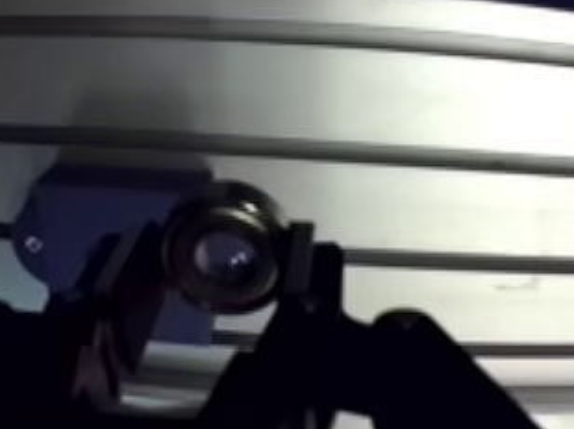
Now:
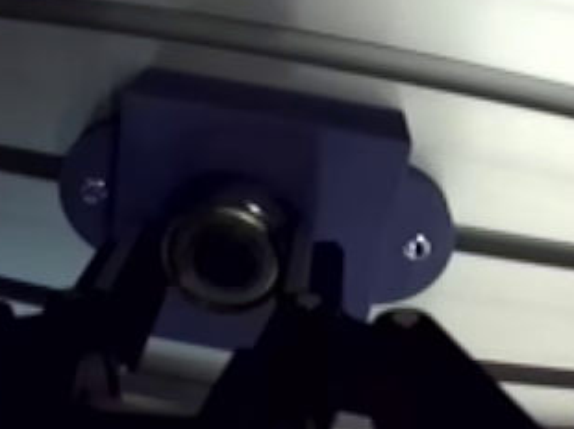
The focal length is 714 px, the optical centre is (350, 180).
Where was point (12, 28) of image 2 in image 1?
out of view
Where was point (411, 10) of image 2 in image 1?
[205, 107]
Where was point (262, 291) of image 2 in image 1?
moved
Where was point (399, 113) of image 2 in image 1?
[208, 175]
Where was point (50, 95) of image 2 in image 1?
out of view
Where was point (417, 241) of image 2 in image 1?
hidden
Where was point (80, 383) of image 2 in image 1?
on the gripper
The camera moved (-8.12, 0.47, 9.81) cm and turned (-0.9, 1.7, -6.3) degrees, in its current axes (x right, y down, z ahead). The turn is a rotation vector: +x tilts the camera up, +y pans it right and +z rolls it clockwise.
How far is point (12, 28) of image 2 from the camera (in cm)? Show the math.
In image 1: out of view, so can't triangulate
Depth by eye ≈ 18.9 cm
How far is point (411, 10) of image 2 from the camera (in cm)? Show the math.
In image 1: (205, 107)
Lens distortion: small
With the camera's turn undone = (205, 107) rotated by (0.9, -1.7, 6.3) degrees = (192, 78)
Parallax in x = 192 − 411 = -219 px
Pixels from centre = 192 − 350 = -158 px
Depth = (focal length × move right − pixels from centre × move ahead) ÷ parallax = (714 × (-8.12) − (-158) × 9.81) ÷ (-219) = (-5797.68 − (-1549.98)) ÷ (-219) = -4247.7 ÷ (-219) = 19.4 cm
